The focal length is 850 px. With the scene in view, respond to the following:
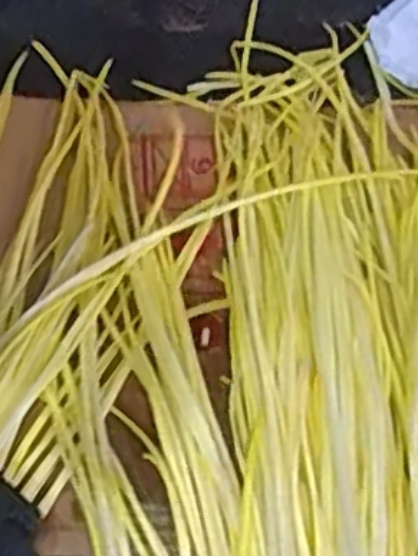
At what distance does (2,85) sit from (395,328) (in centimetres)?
28.7

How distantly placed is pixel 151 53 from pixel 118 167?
11.8cm

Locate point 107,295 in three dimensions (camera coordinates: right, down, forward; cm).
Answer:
(-5.4, 0.9, 44.7)

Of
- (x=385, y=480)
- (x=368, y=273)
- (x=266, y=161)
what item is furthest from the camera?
(x=266, y=161)

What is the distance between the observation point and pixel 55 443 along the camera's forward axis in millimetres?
399

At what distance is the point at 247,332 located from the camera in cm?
44.0

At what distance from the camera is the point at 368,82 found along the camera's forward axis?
0.593 meters

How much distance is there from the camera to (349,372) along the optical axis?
0.413 m

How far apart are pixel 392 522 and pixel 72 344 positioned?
17.4 cm

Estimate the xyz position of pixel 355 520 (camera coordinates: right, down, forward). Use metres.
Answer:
(0.063, 0.104, 0.371)

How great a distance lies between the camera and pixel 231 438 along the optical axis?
0.406 m

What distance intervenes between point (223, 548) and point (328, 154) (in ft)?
0.808

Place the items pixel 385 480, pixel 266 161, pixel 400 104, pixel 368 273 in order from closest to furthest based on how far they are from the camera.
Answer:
pixel 385 480
pixel 368 273
pixel 266 161
pixel 400 104

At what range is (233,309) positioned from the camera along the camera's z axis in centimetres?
45.3

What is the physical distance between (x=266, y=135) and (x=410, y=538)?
0.257 m

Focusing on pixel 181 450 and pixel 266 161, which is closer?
pixel 181 450

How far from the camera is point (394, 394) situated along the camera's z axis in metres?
0.411

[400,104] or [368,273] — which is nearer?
[368,273]

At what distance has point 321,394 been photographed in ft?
1.337

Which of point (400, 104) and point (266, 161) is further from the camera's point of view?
point (400, 104)

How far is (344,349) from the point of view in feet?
1.383

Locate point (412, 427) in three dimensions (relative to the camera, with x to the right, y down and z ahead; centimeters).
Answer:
(9.2, 6.8, 39.2)
